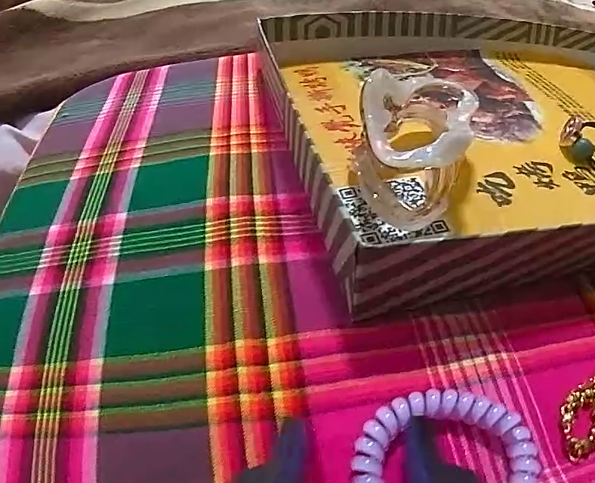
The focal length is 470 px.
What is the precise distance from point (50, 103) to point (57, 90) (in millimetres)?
14

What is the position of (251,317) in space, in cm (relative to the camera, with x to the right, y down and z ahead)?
(-1.6, 2.6, 15.6)

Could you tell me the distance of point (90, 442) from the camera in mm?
124

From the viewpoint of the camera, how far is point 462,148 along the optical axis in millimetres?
162

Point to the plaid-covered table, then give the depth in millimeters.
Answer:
[123,311], 161 millimeters

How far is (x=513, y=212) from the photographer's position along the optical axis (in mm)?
190

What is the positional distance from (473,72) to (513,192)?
14.6 centimetres

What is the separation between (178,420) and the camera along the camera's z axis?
13.0cm

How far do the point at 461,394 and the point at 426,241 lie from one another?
4.6 centimetres

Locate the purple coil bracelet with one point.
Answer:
(369, 465)

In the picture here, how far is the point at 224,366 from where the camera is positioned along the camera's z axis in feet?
0.47

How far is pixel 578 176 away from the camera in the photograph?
0.21 metres

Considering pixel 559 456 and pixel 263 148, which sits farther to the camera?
pixel 263 148

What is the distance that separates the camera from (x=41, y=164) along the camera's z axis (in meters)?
0.24

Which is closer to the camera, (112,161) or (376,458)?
(376,458)

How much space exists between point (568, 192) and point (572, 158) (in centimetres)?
3.6

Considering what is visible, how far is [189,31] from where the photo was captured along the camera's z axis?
0.48 metres

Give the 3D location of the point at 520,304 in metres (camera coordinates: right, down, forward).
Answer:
(0.083, 0.022, 0.157)

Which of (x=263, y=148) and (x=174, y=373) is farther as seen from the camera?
(x=263, y=148)
